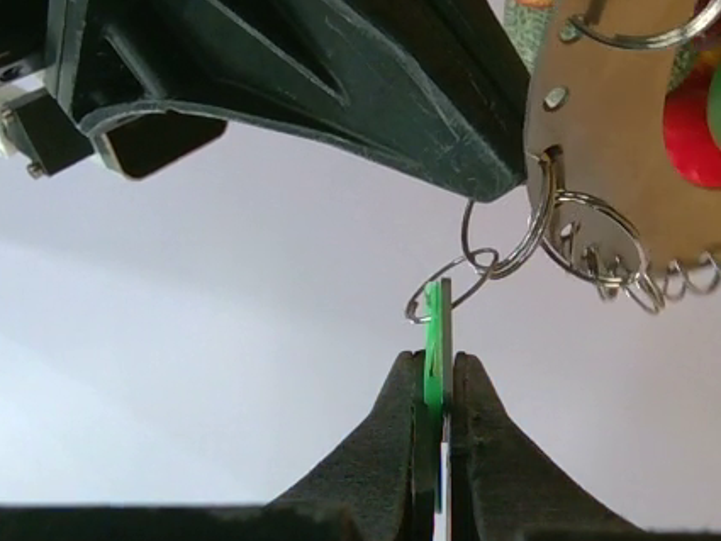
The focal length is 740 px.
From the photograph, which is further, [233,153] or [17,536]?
[233,153]

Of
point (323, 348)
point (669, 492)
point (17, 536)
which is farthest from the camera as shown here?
point (323, 348)

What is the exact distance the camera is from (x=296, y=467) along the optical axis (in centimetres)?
76.3

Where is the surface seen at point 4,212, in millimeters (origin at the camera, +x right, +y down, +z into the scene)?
(-390, -64, 862)

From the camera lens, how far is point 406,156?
130 millimetres

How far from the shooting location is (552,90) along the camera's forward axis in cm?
11.1

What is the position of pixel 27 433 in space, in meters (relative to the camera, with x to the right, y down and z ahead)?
(-0.357, 0.177, 0.839)

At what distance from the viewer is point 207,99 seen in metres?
0.16

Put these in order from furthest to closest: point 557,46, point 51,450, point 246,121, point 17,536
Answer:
1. point 51,450
2. point 246,121
3. point 557,46
4. point 17,536

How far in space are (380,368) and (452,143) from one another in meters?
0.64

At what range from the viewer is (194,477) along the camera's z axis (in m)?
0.79

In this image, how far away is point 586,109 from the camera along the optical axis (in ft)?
0.37

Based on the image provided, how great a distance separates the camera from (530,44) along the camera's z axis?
40.7cm

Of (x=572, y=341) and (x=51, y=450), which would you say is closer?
(x=572, y=341)

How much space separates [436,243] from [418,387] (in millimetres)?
628

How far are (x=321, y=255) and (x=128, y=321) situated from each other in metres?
0.22

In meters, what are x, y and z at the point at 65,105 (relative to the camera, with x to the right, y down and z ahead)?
(-0.070, -0.040, 0.185)

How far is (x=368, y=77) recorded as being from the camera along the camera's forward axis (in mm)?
125

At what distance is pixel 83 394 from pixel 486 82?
0.79 meters

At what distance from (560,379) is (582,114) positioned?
2.066 feet

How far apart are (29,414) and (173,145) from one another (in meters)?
0.69

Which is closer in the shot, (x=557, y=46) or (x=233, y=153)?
(x=557, y=46)

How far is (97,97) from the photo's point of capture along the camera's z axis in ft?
0.61
